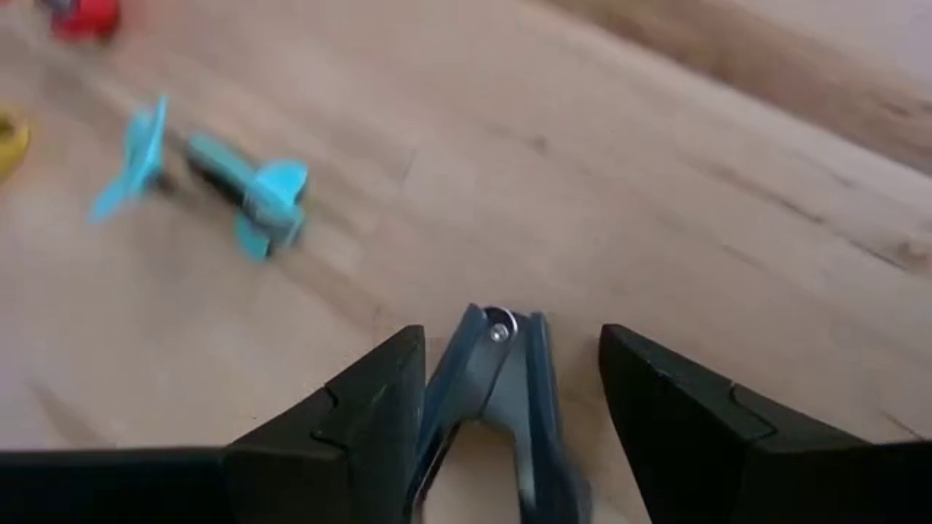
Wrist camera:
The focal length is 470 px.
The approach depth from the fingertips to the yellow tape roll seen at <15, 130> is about 8.7 cm.
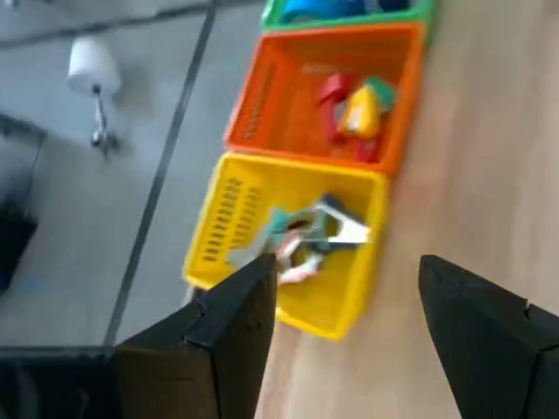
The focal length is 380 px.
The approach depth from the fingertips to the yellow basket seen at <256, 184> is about 23.4 cm.
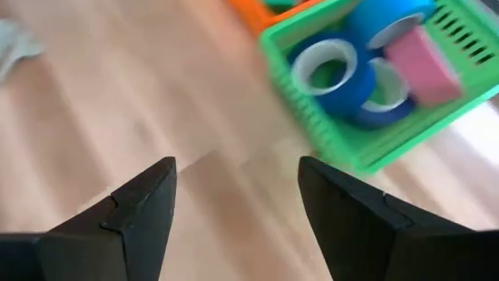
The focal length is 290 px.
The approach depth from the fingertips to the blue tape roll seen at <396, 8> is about 12.2 cm.
